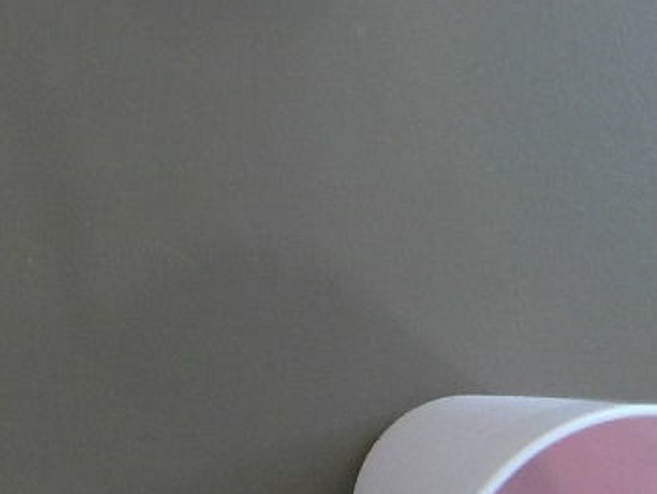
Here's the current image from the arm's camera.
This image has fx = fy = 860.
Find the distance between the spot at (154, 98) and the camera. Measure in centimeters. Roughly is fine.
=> About 21 centimeters.
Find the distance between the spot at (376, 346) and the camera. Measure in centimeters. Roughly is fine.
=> About 22 centimeters.
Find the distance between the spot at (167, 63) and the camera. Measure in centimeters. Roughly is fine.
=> About 21 centimeters.
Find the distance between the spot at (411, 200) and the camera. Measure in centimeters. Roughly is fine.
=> About 22 centimeters.
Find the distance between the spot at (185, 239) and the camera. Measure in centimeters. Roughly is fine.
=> About 21 centimeters.
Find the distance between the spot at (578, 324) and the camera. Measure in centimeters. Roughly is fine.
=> About 23 centimeters.
